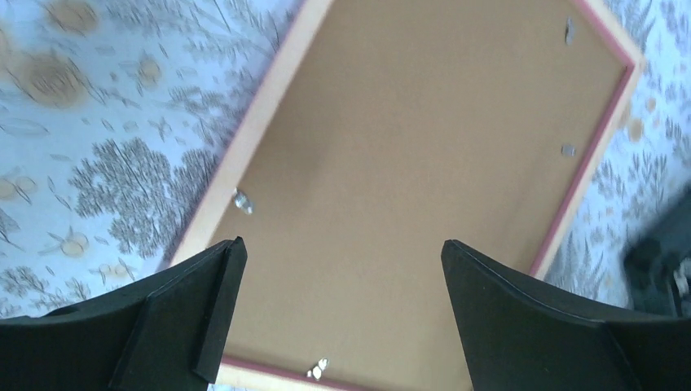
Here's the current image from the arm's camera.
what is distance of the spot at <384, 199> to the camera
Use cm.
around 29 cm
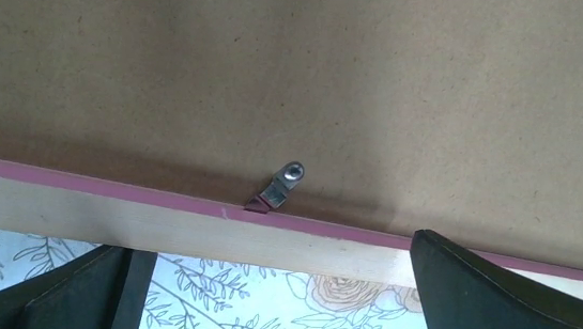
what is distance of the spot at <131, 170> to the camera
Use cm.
around 14 cm
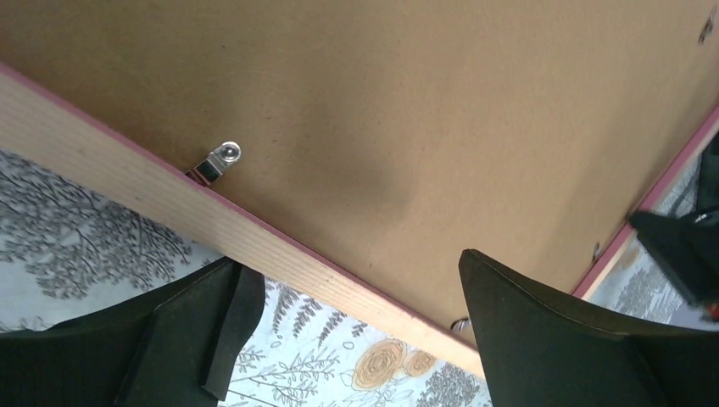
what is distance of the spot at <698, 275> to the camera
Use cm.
around 28 cm
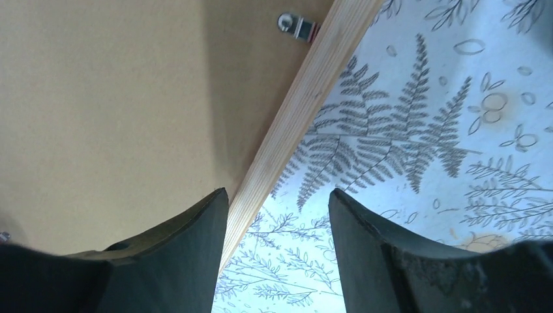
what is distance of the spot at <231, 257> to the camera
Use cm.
around 21 cm
